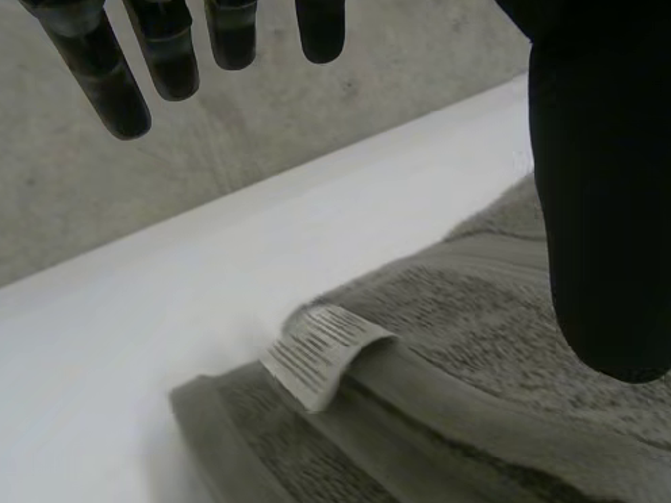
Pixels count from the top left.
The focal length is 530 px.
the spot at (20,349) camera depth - 39.7 cm.
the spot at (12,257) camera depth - 61.4 cm.
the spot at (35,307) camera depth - 48.5 cm.
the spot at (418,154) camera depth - 64.5 cm.
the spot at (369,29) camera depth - 73.8 cm.
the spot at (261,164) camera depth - 71.4 cm.
